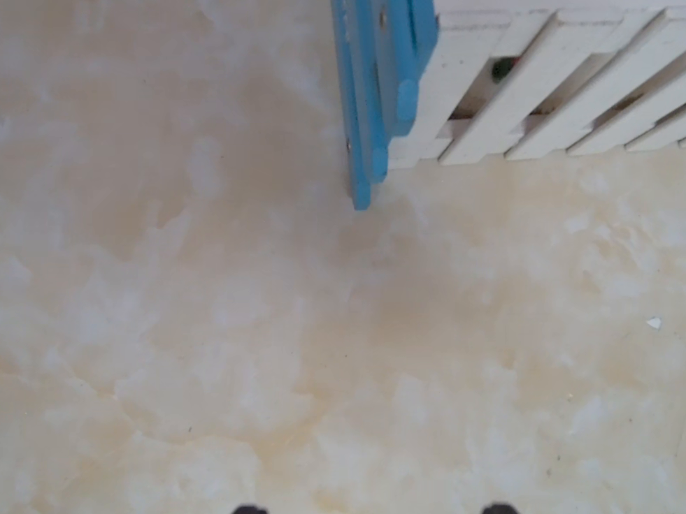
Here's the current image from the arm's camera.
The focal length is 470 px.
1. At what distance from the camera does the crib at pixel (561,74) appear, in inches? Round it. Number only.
6
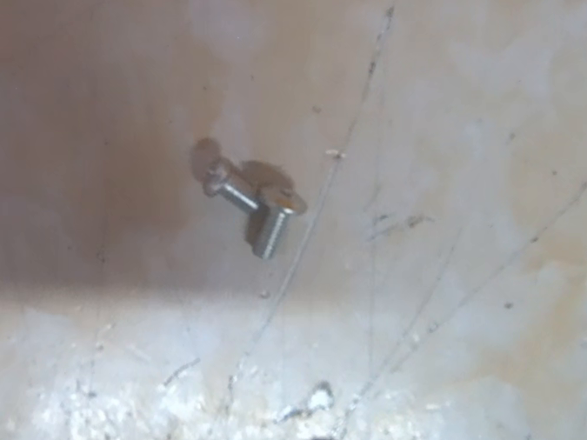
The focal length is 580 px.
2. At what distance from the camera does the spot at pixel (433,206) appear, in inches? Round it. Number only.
6
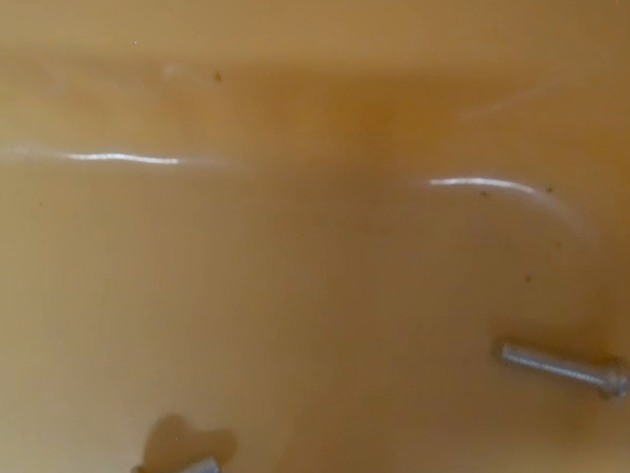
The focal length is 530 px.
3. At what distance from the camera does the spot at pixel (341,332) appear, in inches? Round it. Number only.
4
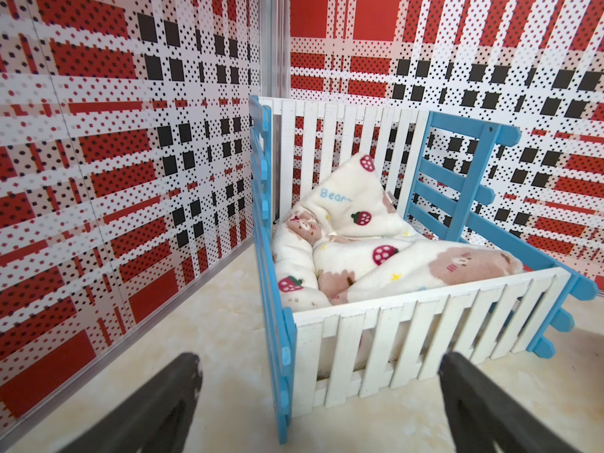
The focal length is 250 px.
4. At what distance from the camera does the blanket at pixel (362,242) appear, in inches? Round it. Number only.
13
